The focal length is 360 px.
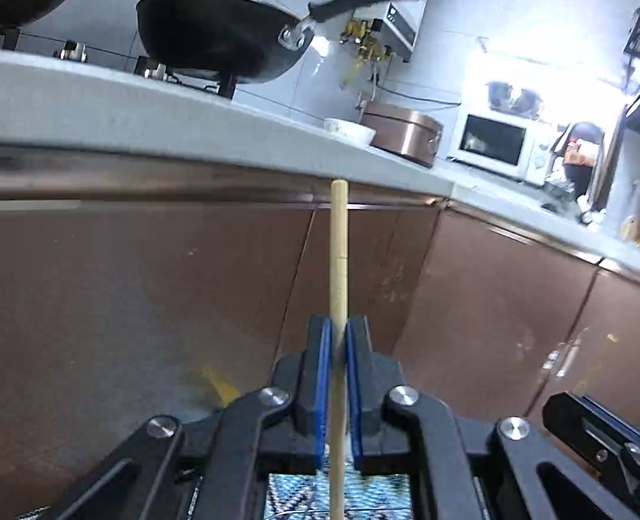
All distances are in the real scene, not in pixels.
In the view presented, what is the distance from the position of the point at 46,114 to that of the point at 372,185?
43.1 centimetres

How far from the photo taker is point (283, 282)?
0.41m

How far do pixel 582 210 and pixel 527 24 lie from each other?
2.836 ft

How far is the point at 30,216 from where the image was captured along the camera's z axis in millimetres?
159

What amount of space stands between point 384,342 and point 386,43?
3.538ft

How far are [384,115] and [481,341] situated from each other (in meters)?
0.85

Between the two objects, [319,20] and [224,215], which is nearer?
[224,215]

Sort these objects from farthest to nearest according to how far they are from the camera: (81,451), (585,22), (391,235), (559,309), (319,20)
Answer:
(585,22), (559,309), (391,235), (319,20), (81,451)

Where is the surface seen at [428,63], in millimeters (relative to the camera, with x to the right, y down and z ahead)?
(475, -861, 1372)

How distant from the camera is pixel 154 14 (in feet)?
1.33

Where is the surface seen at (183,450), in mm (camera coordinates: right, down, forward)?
(-30, 42, 68)

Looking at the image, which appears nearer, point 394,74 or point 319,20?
point 319,20

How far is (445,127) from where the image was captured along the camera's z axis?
4.534ft

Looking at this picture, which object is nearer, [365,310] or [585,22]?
[365,310]

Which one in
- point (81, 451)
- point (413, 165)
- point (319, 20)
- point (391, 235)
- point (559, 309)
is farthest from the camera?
point (559, 309)

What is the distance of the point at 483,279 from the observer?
2.858 ft

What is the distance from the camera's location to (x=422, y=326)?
38.48 inches

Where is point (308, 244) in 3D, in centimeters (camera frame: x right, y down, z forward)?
(-1.4, -1.9, 42.5)

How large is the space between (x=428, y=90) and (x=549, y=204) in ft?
2.32

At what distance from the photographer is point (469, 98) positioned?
4.267 ft

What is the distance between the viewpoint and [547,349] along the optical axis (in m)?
0.79

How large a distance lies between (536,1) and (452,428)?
177.9 cm

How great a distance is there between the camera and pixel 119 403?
265mm
